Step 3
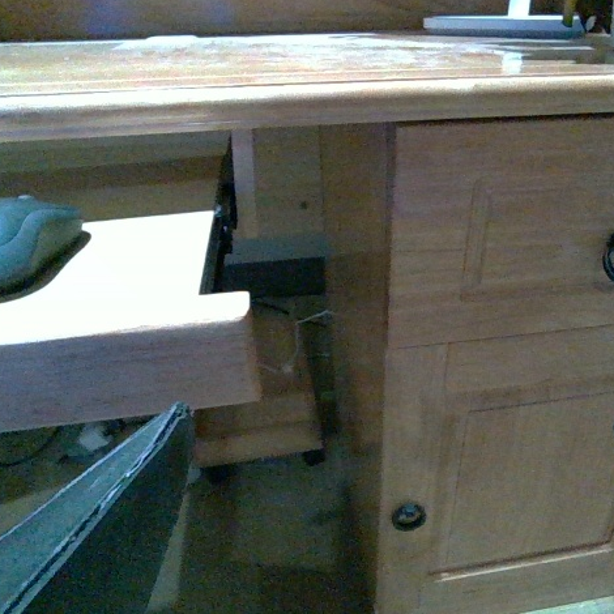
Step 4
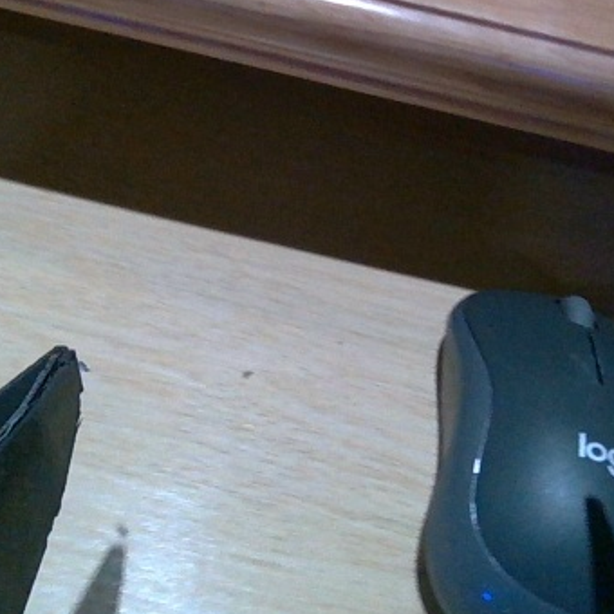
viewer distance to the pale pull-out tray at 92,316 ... 19.0 cm
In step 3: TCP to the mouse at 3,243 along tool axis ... 16.5 cm
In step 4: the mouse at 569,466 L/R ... right
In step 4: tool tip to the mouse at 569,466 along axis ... 2.2 cm
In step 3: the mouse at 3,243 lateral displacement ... left 18.7 cm
